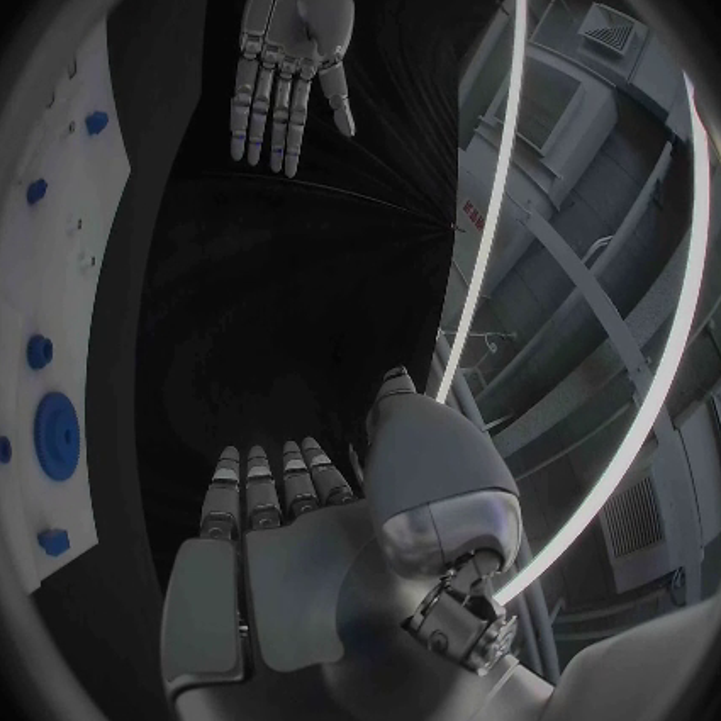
Compute the depth of point column 518, row 234 in camera coordinates. [m] Roughly is fine.
1.7

Of the two, point column 501, row 182 and point column 531, row 175, which one is farther back?
point column 531, row 175

If I'm looking through this camera, how far away is point column 542, row 236, in m? Roughly is fine.
1.3

What is the depth value of point column 465, row 406, in m? Roughly is fine.
2.0

Work out how far point column 542, row 236 is from point column 518, row 234. [m] Roughly is fine.
0.4

Where along the depth axis is point column 521, row 182, counting from the camera, in m? Roughly is fine.
1.5

How far apart, point to point, are point column 501, row 182 and point column 531, row 175, in m? Roughly is fine.
0.9

